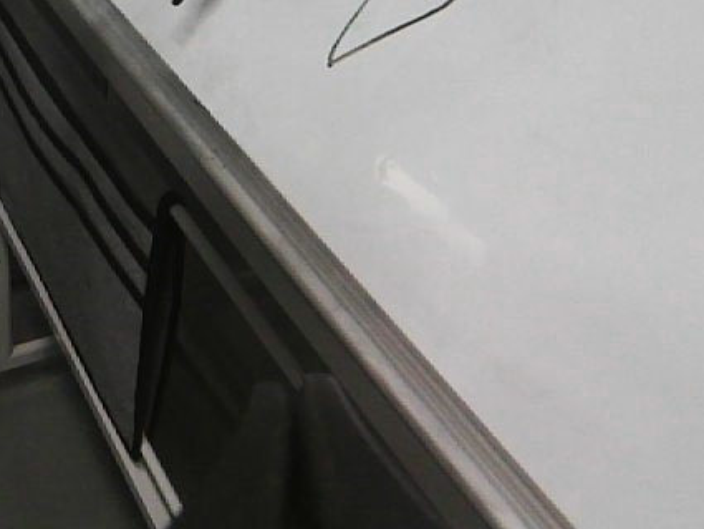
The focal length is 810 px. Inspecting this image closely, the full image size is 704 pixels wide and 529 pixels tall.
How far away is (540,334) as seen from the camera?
0.280 m

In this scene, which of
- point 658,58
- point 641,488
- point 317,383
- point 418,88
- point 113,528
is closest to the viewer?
point 317,383

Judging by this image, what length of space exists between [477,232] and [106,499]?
101.6cm

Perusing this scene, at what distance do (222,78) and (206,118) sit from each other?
0.071 ft

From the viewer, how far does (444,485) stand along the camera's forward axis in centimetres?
28.1

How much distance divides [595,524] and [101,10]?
0.376m

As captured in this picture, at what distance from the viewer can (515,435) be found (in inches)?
10.81

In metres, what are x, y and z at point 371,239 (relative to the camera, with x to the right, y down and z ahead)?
(0.008, -0.010, 0.324)

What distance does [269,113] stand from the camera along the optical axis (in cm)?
37.2

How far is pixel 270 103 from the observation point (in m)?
0.373

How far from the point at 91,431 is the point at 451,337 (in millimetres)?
1065

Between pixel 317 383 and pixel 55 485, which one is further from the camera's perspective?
pixel 55 485

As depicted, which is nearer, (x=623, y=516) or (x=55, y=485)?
(x=623, y=516)

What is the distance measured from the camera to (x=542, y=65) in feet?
1.010

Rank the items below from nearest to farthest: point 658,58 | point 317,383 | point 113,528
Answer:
1. point 317,383
2. point 658,58
3. point 113,528

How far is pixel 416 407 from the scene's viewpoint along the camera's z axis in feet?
0.945

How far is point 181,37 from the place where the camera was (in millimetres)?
419

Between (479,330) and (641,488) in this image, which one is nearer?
(641,488)

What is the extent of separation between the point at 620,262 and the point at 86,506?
3.467ft

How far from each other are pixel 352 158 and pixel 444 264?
67 millimetres

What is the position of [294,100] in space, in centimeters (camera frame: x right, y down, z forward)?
(-2.6, -7.5, 36.6)

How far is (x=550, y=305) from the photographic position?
0.281 metres

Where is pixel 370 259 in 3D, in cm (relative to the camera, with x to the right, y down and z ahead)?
(0.7, -0.2, 32.1)
